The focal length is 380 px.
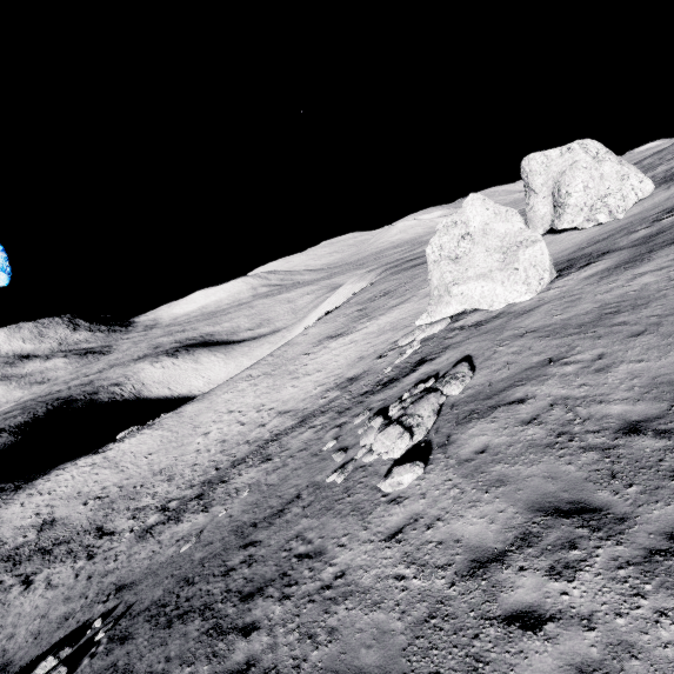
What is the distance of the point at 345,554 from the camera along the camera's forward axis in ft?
28.0

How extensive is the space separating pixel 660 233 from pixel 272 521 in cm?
2020

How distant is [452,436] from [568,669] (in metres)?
6.00

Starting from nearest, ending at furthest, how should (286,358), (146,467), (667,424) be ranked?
1. (667,424)
2. (146,467)
3. (286,358)

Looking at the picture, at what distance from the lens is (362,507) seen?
32.2ft

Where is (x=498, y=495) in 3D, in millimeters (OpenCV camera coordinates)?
(3144, 3104, 7365)

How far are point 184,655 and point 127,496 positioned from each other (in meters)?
26.2

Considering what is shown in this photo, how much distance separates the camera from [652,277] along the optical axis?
13132mm

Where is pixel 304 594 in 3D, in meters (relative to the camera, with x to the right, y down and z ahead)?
(-0.71, 5.56, 8.17)

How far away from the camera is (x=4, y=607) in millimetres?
21515

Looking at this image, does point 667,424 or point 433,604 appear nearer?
point 433,604

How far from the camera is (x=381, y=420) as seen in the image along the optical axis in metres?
13.7

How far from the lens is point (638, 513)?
5.61 m

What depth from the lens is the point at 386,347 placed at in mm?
26143

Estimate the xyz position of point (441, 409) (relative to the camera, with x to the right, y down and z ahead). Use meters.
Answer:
(3.47, 2.43, 12.47)

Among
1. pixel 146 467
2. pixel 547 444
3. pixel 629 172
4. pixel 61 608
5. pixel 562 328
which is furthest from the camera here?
pixel 146 467

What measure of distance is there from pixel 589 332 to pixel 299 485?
439 inches

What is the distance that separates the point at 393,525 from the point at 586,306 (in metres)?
10.8

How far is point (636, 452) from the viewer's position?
6687 mm

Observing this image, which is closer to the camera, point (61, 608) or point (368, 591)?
point (368, 591)

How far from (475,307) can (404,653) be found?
15989 mm

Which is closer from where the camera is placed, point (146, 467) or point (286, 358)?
point (146, 467)

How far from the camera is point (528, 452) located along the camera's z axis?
813cm
